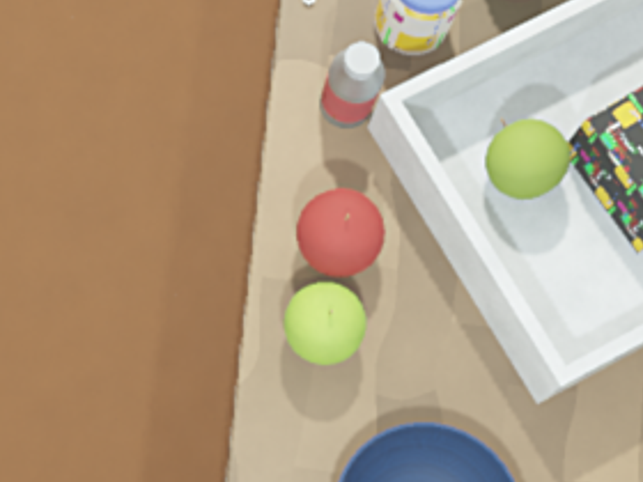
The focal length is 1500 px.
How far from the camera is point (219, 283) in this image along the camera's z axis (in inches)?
79.68

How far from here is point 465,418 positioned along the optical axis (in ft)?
4.46

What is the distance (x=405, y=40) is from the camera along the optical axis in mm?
1431

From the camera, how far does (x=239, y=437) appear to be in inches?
52.27

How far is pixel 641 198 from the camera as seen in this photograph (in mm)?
1365

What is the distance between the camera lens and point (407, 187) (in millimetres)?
1414
